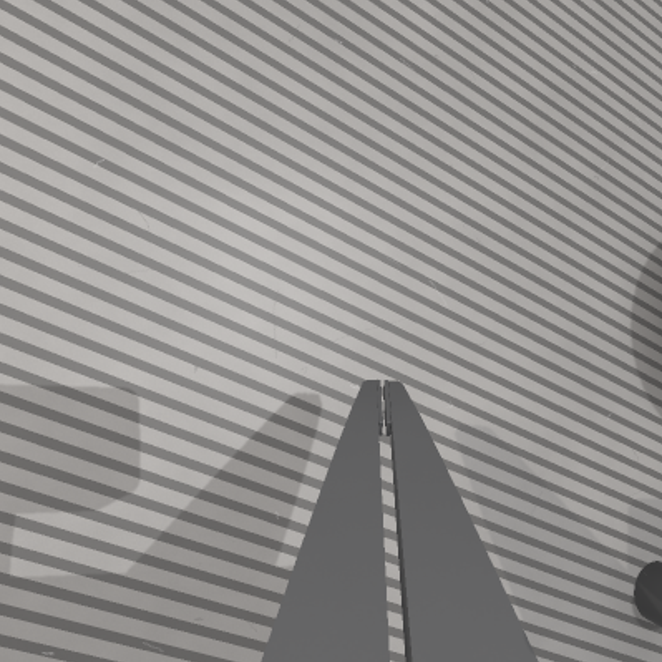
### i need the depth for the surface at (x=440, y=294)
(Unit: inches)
Around 10.1 inches.

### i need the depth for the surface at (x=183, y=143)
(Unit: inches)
Around 8.8 inches.

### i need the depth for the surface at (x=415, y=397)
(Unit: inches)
Around 9.9 inches.

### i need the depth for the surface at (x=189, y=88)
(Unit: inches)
Around 8.8 inches.

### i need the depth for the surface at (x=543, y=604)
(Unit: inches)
Around 10.5 inches.

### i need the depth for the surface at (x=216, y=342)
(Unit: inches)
Around 8.8 inches.

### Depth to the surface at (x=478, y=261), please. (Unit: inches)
Around 10.4 inches.

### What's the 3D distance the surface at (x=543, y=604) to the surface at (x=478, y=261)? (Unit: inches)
Around 7.2 inches.

